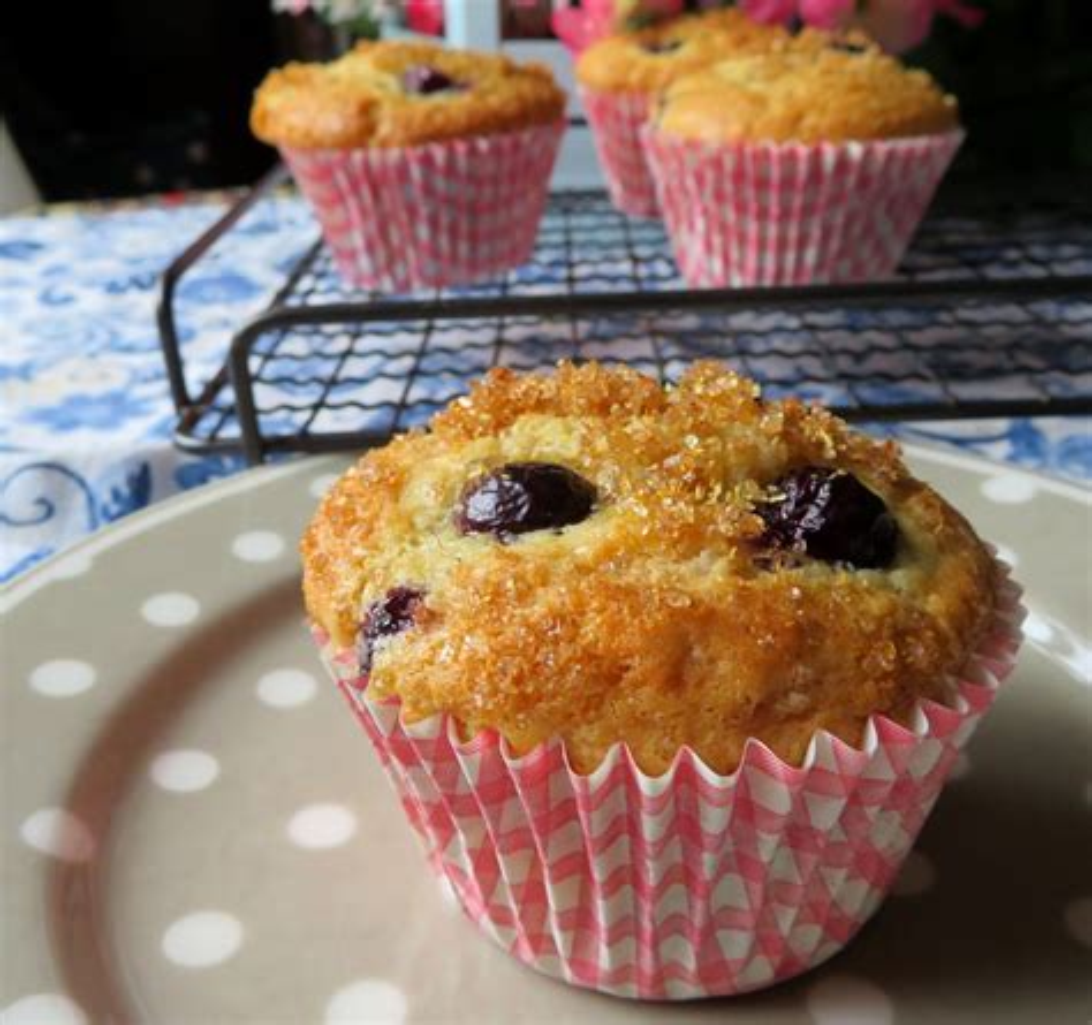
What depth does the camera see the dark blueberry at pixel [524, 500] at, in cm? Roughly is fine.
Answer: It's about 20 centimeters away.
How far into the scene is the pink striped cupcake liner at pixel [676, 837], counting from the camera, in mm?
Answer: Estimated at 197 millimeters.
